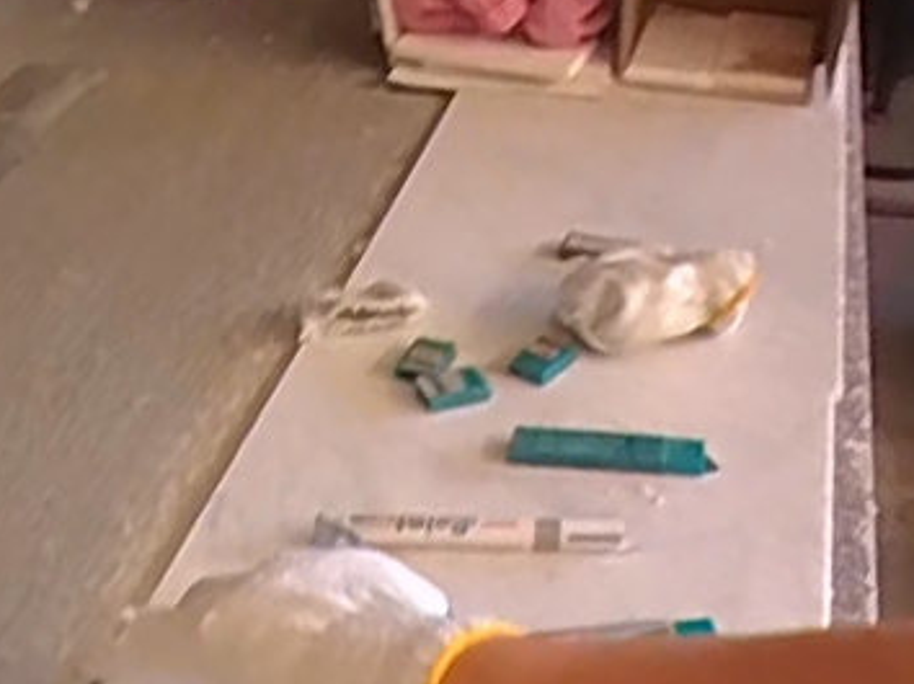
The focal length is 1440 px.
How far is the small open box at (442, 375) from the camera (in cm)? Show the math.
Opposite edges: (415, 339), (477, 405)
True size ≈ 4.9 cm
Size in pixels = sqrt((477 - 415)^2 + (405 - 339)^2) = 91 px
Depth = focal length * true size / size in pixels = 1440 * 4.9 / 91 = 77.5 cm
